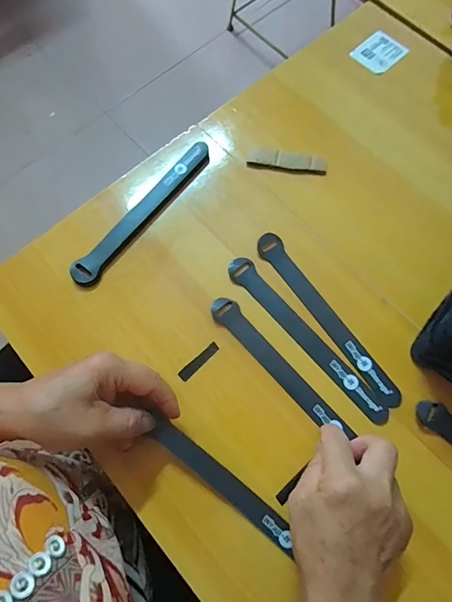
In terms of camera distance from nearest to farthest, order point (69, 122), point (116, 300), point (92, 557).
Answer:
point (92, 557)
point (116, 300)
point (69, 122)

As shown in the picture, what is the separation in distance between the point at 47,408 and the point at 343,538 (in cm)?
21.0

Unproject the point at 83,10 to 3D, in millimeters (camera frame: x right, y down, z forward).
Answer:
(-522, -1061, 1389)

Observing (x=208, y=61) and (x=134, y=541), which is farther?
(x=208, y=61)

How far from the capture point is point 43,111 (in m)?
1.125

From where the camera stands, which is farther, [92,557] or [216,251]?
[216,251]

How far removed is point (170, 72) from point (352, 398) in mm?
1174

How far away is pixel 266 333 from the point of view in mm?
358

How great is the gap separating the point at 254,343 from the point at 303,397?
65mm

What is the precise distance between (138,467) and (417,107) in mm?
530

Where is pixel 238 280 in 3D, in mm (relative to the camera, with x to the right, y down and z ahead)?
(12, -20, 376)

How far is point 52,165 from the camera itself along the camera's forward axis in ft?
3.753

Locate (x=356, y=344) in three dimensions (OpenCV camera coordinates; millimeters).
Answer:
(122, 41, 355)

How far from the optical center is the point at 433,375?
0.342 metres

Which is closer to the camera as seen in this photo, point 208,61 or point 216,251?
point 216,251

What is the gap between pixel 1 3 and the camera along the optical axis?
4.129ft

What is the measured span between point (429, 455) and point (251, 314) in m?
0.196

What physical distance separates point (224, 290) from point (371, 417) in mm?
176

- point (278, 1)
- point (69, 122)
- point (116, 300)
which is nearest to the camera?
point (116, 300)

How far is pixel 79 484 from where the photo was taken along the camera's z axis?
0.986 feet

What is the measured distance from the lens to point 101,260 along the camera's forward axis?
1.247 feet

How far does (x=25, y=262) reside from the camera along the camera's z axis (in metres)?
0.384

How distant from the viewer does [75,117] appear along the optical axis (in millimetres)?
1130
